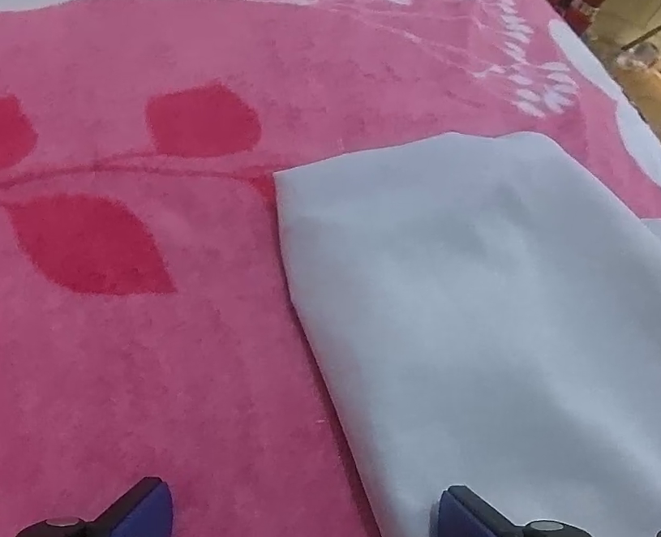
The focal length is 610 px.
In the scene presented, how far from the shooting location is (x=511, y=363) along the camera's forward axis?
0.16 metres

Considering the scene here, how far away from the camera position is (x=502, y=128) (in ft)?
0.91

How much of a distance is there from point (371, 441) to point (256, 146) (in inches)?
4.61

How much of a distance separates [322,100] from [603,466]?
0.575ft

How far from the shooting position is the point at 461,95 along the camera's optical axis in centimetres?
28.4

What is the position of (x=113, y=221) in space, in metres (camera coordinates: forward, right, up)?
(0.179, -0.067, 0.016)

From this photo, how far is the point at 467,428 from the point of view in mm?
154

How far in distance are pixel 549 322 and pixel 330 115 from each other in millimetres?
122

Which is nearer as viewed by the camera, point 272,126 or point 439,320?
point 439,320

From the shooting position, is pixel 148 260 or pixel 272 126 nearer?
pixel 148 260

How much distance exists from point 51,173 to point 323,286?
0.10 metres

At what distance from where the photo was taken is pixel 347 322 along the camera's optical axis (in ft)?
0.55

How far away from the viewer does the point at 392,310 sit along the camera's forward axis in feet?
0.55

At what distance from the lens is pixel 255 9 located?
274 mm

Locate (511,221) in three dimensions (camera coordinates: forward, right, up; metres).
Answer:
(0.190, 0.058, 0.016)

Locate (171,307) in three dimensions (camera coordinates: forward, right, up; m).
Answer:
(0.168, -0.045, -0.010)

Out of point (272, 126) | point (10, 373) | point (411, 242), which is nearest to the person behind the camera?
point (10, 373)

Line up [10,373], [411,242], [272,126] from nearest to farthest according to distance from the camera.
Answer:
[10,373]
[411,242]
[272,126]

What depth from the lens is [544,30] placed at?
369mm

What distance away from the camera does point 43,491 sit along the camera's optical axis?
0.13 m

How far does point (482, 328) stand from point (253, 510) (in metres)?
0.08

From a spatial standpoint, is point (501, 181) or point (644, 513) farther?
point (501, 181)

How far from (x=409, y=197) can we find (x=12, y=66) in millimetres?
162
